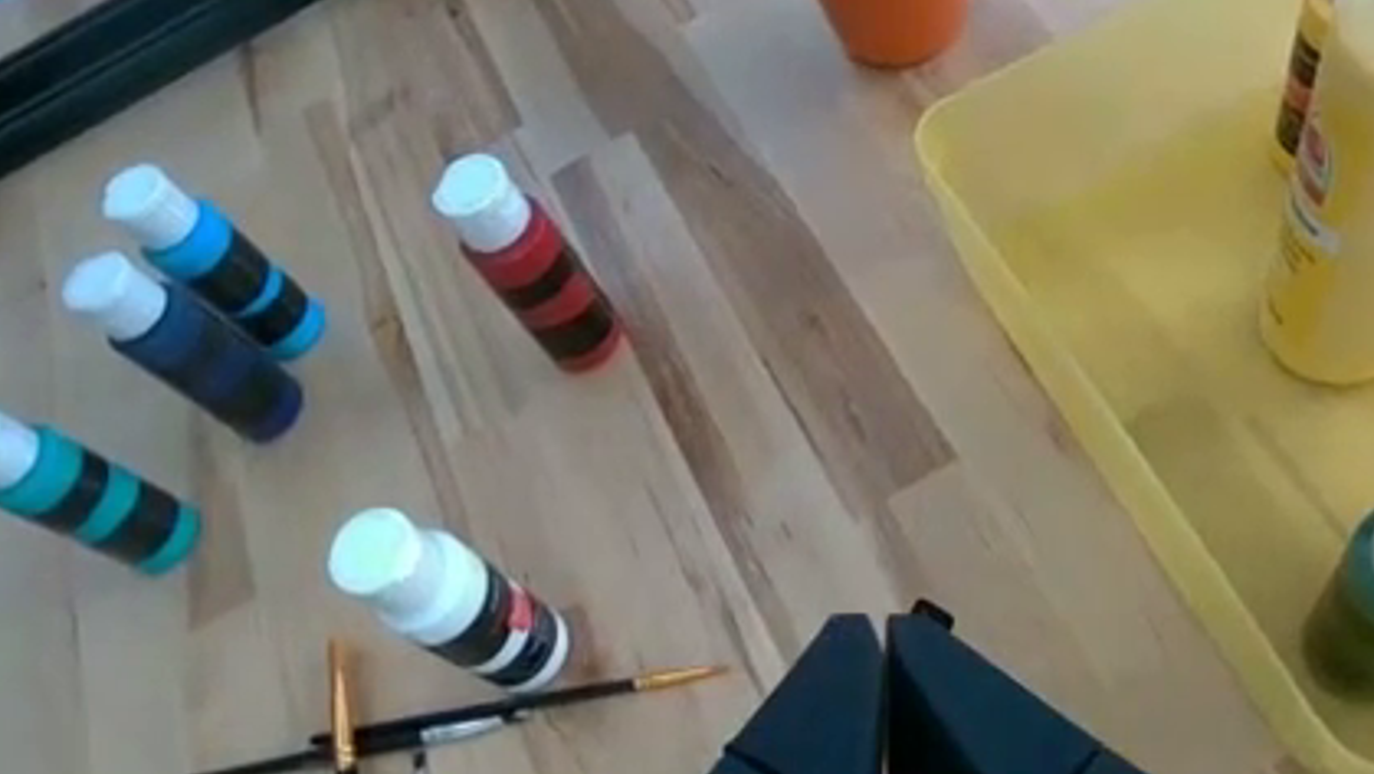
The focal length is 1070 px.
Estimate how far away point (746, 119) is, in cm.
48.1
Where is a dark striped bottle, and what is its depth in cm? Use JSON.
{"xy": [37, 473], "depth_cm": 38.7}
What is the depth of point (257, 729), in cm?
40.4
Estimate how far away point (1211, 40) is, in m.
0.388
